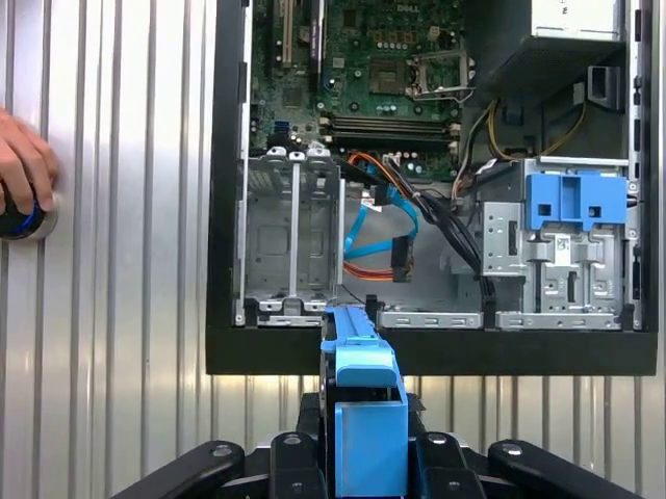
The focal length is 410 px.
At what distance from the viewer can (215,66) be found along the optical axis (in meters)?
0.310

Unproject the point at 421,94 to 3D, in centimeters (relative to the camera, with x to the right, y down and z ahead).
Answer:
(10.5, -18.5, 47.4)

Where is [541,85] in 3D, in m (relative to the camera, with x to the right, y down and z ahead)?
(0.225, -0.179, 0.435)

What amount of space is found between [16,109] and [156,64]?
167mm

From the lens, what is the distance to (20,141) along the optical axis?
1.394 feet

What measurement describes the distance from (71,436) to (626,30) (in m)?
0.682

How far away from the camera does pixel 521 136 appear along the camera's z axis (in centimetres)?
49.6

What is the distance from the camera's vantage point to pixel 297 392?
1.583 feet

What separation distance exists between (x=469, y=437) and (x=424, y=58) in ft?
1.482

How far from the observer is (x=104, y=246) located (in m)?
0.472

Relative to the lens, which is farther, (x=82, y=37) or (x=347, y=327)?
(x=82, y=37)

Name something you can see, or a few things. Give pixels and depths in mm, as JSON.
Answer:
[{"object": "open computer case", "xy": [224, 344], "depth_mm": 306}]

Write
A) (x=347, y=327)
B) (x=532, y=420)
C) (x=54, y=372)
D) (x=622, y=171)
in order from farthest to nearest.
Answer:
(x=532, y=420)
(x=54, y=372)
(x=622, y=171)
(x=347, y=327)

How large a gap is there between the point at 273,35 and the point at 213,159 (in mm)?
241

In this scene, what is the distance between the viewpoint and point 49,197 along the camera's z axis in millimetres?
442

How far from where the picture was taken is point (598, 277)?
33.7cm

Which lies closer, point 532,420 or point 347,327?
point 347,327

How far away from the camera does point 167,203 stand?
1.569ft
